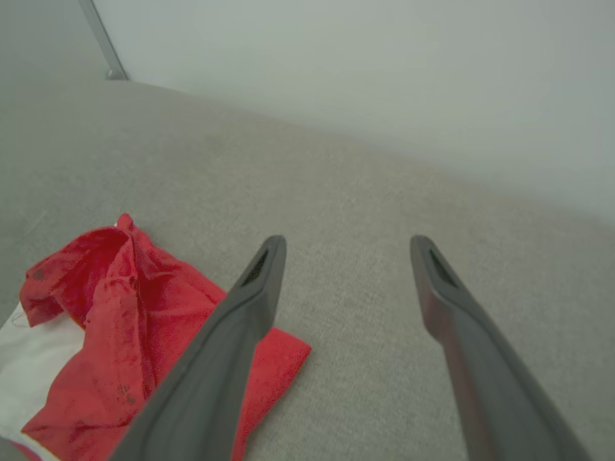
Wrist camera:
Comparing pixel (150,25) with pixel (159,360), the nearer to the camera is pixel (159,360).
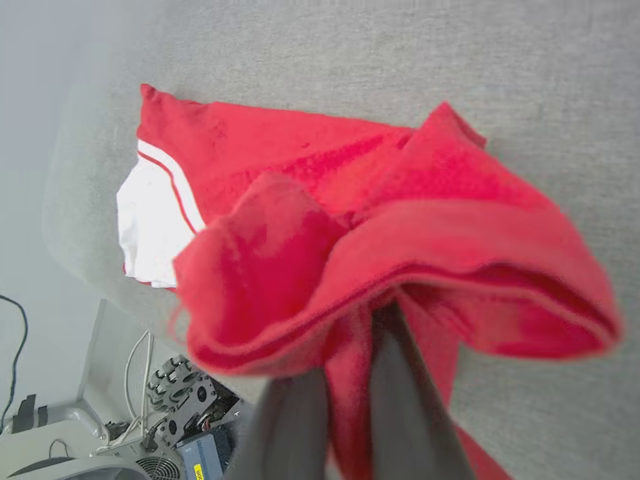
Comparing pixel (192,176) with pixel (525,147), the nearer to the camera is pixel (525,147).
